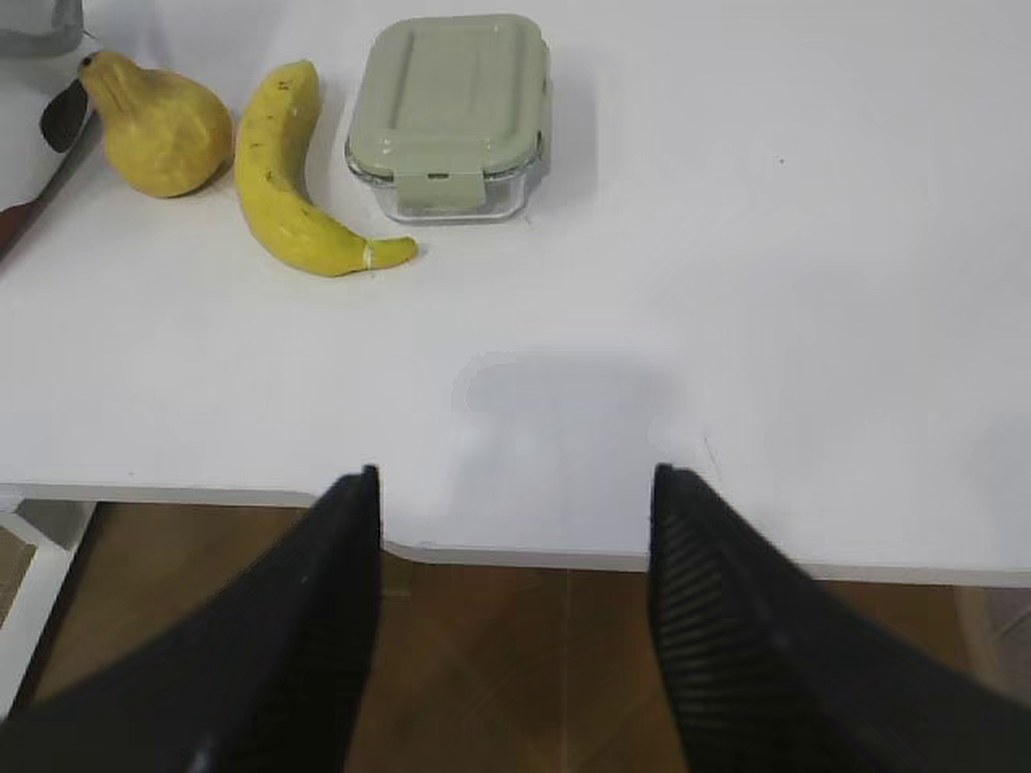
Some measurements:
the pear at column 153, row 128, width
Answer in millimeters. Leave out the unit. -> 67
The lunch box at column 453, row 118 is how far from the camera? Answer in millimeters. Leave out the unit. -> 418
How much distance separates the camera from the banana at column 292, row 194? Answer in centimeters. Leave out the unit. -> 43.0
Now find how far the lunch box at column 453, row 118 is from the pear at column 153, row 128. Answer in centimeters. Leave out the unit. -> 17.1
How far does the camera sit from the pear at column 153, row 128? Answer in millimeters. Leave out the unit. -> 445
